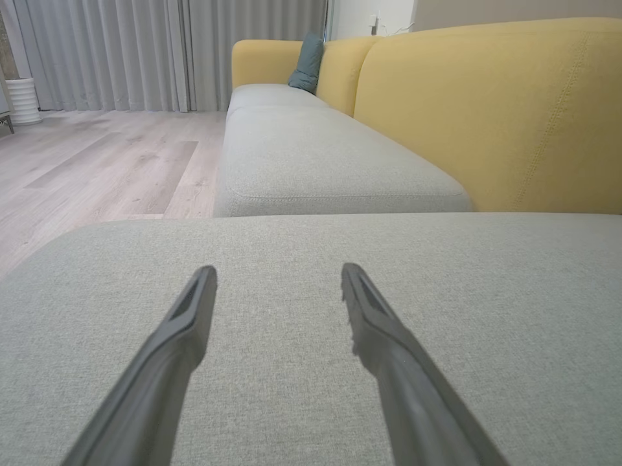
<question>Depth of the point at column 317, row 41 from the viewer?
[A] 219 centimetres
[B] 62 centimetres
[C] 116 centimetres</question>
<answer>A</answer>
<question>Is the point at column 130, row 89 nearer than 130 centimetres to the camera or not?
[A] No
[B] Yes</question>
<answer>A</answer>
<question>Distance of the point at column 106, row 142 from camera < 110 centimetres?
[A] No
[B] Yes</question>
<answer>A</answer>
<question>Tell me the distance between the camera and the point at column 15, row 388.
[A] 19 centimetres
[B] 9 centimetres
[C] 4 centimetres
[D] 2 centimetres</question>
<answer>A</answer>
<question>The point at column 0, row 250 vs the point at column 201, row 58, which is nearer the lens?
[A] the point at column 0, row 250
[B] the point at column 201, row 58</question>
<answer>A</answer>
